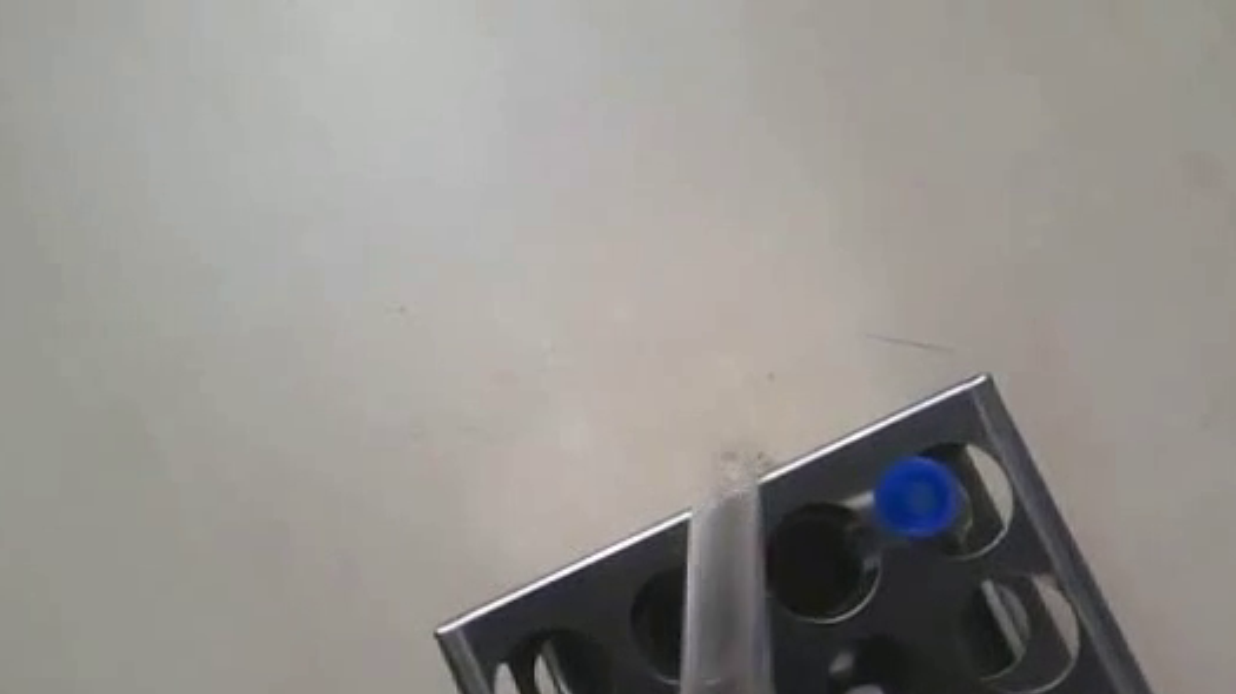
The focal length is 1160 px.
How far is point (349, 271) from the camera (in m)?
0.30
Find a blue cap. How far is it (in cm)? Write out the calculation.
Position in the image: (919, 499)
Edges: (874, 497), (961, 497)
Size in the image = 961 − 874 = 87 px
True size ≈ 1.3 cm
Depth = focal length × true size / size in the image = 1160 × 1.3 / 87 = 17.3 cm
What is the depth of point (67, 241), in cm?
30.3
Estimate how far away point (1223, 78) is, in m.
0.30
